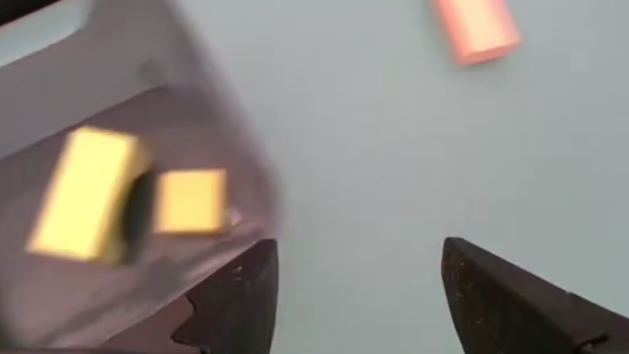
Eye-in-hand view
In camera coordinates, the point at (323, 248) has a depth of 23.3 centimeters.
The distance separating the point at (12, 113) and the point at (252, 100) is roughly 12.4 centimeters.
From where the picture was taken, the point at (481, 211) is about 24.1 centimeters away.
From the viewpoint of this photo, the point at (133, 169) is 22.0 centimeters away.
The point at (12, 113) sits 22.0 centimeters from the camera.
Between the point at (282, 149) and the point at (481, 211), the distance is 11.8 centimeters.
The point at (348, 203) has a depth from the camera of 24.0 centimeters.
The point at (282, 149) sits 24.7 centimeters from the camera.
